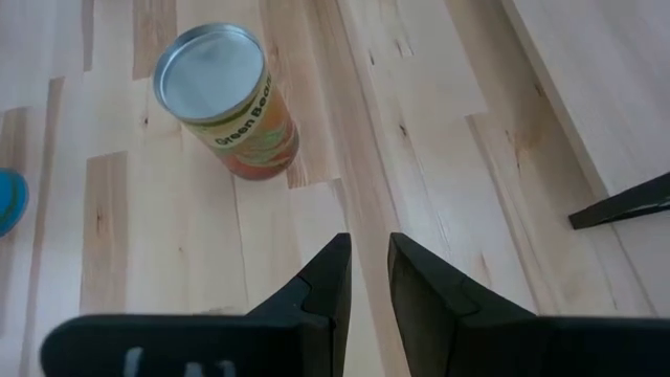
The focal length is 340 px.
Prompt: In a frame centered on the orange patterned can at (215, 88) with image x pointing right, is the x coordinate of the blue can at (13, 182) negative or positive? Format: JSON
Response: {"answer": "negative"}

Prompt: To bring the blue can at (13, 182) horizontally closer to the orange patterned can at (215, 88), is moving it leftward in the image the wrong way? Format: JSON
Response: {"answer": "yes"}

Prompt: With a dark bar growing down from the image's top, would the orange patterned can at (215, 88) stay uncovered longer than the blue can at (13, 182)? Format: JSON
Response: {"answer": "no"}

